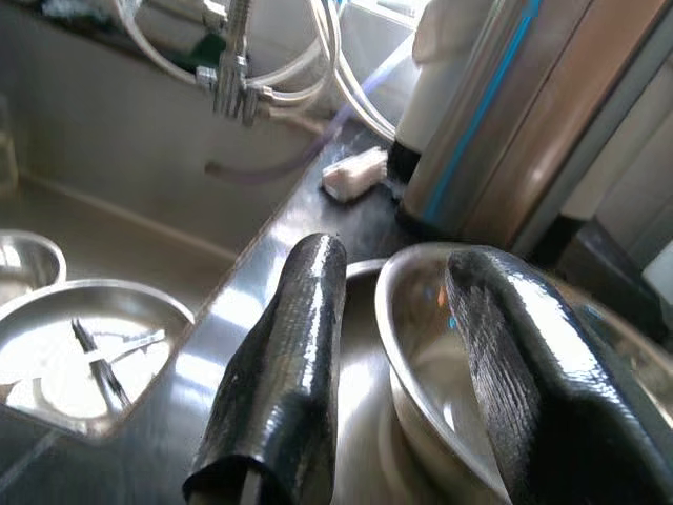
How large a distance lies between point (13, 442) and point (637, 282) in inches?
17.45

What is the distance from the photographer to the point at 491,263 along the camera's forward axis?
8.1 cm

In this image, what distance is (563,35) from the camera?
0.801ft

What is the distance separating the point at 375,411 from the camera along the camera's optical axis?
6.48 inches

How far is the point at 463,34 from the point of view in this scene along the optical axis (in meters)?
0.340

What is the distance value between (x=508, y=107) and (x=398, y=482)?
0.749 feet

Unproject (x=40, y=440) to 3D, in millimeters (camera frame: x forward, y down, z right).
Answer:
(123, 57, -86)

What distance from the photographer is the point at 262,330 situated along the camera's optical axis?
0.215 ft

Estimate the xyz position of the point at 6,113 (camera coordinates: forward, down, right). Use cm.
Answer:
(54.8, -17.3, -42.8)

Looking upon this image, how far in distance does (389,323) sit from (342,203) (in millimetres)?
188

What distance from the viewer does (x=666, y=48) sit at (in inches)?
9.25

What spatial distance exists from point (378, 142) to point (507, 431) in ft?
1.328

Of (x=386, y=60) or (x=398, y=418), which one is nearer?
(x=398, y=418)

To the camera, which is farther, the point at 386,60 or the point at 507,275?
the point at 386,60

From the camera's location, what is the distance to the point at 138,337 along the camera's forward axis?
0.433 meters

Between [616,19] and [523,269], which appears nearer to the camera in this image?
[523,269]

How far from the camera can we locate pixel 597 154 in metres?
0.271
